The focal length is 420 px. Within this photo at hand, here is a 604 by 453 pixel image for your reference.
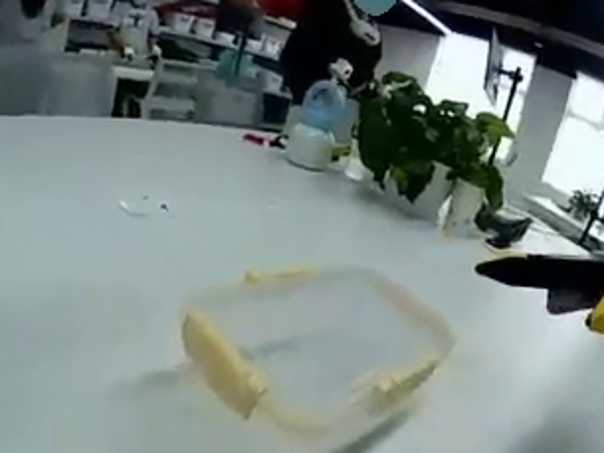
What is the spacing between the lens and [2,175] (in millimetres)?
474

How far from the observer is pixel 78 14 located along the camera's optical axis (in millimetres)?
4188

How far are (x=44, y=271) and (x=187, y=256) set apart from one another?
14.8 centimetres

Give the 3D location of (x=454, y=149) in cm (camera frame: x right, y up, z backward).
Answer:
(31.0, 16.0, -80.4)

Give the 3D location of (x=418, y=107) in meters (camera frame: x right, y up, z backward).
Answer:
(0.244, 0.248, -0.824)

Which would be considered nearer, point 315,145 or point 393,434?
point 393,434

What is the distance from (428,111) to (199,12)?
16.188 feet

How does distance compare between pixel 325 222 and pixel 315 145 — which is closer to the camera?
pixel 325 222

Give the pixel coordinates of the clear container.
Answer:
[315, 351]

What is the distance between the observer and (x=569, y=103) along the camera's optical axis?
4517mm

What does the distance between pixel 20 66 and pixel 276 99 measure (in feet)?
5.839

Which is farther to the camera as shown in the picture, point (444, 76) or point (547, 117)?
point (444, 76)

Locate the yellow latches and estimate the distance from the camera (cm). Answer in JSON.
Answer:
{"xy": [222, 364], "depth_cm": 18.6}

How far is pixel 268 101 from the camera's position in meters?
2.986

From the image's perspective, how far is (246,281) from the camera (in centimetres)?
26.7

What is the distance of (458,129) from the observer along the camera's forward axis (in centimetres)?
79.4

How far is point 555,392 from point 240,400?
39.6 centimetres

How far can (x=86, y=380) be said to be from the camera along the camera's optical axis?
0.224 meters

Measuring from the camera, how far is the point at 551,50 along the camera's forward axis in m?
4.572
